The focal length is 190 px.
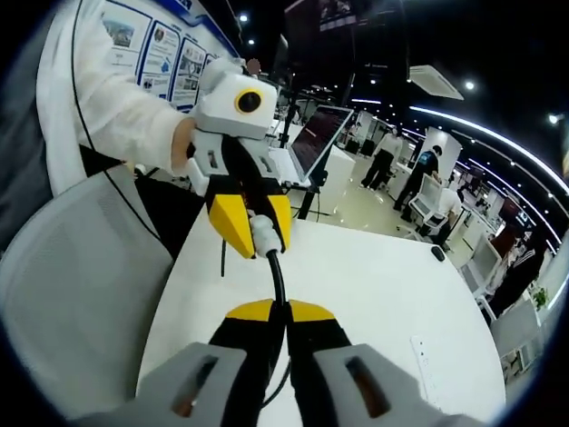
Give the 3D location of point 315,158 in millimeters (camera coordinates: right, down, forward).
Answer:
(83, -149, 499)

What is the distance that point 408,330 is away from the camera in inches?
13.58

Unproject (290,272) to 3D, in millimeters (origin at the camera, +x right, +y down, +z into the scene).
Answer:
(15, 140, 442)

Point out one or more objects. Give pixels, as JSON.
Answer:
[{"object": "cable gland", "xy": [262, 232]}]

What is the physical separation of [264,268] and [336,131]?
1.258ft

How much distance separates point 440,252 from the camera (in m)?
0.70

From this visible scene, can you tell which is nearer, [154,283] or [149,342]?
[149,342]

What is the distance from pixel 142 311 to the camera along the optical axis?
9.49 inches

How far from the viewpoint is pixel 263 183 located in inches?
6.43

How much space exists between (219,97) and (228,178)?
0.08 m

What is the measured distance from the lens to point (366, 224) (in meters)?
2.40

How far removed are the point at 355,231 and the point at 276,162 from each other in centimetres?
38.3

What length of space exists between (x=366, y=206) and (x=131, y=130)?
3.17 metres

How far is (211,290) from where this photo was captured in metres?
0.34

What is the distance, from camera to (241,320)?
81mm

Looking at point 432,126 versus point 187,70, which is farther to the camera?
point 432,126

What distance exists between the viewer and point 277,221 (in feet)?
0.48

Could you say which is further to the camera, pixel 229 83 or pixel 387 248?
pixel 387 248
